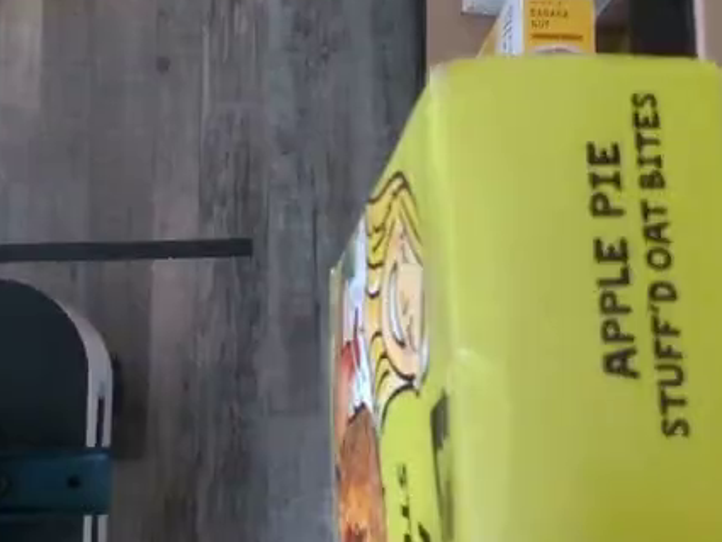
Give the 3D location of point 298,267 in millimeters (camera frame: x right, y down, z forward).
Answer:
(-65, -4, 1058)

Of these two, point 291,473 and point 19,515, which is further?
point 291,473

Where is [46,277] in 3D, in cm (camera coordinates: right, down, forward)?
(-32.1, 0.7, 103.6)

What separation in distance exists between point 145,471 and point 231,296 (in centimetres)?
19.3

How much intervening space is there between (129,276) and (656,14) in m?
0.755

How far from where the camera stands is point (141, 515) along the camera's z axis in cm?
100.5

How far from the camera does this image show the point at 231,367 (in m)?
1.035

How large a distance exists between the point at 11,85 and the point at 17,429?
0.508 meters

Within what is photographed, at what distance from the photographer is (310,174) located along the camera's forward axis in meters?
1.075

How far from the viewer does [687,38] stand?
353mm

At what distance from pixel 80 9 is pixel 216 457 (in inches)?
19.54

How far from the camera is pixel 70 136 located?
3.483ft

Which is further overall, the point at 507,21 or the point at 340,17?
the point at 340,17

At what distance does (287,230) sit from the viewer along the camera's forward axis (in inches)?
41.87

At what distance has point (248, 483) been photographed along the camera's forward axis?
3.339 ft

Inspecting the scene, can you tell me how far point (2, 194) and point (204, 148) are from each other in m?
0.213

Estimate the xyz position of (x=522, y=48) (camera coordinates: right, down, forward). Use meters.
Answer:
(0.128, -0.177, 0.820)

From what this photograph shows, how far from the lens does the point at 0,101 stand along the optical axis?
1.063 m

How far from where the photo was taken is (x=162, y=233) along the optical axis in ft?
3.451

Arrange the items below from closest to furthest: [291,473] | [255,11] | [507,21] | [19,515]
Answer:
[19,515] < [507,21] < [291,473] < [255,11]

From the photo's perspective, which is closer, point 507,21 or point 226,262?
point 507,21

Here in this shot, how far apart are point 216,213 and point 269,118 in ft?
0.384

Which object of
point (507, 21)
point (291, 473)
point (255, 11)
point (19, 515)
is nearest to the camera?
point (19, 515)
